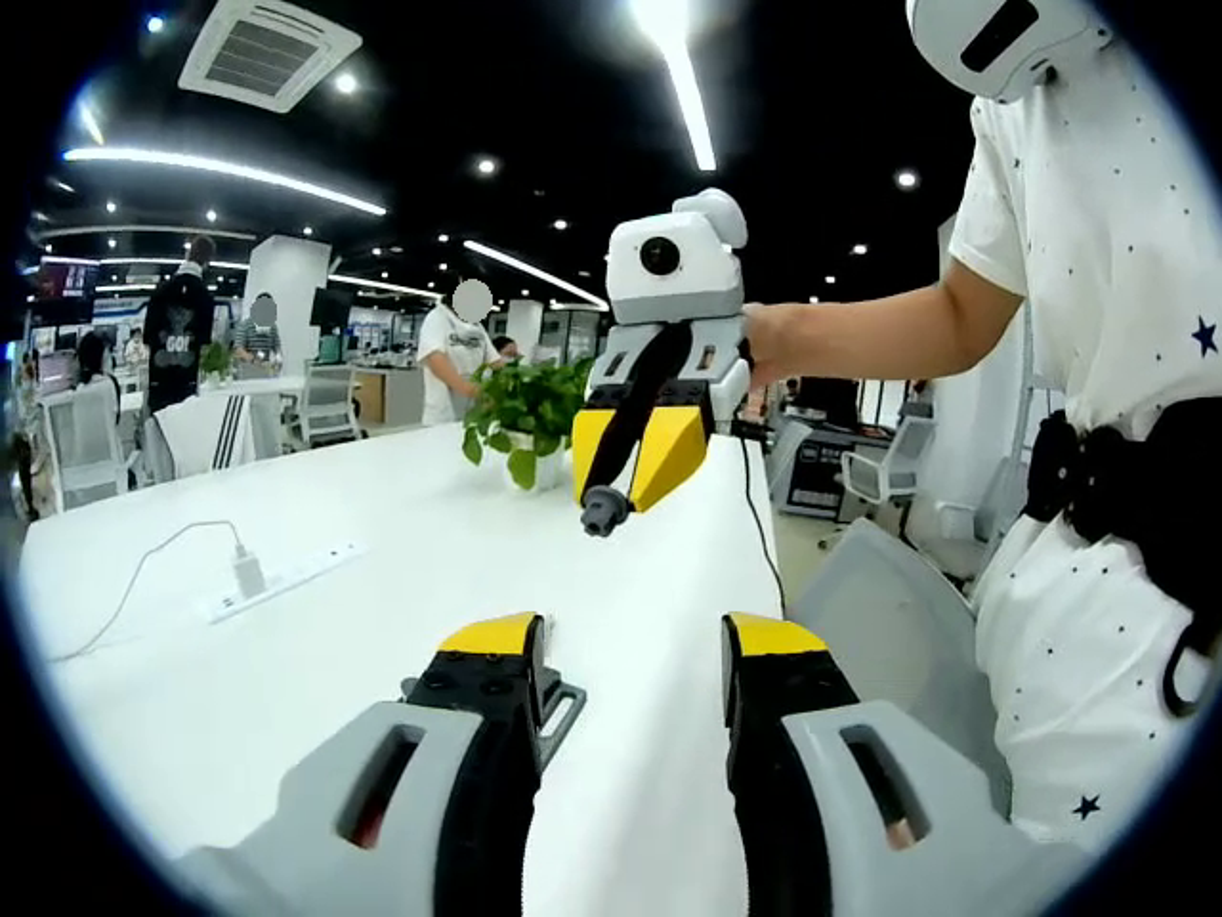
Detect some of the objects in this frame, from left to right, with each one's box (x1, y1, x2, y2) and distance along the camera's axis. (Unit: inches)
1. white office chair: [296, 365, 361, 447], 100.7 in
2. green potted plant: [462, 359, 594, 491], 31.8 in
3. white office chair: [787, 520, 1010, 814], 10.8 in
4. white office chair: [842, 416, 934, 504], 78.6 in

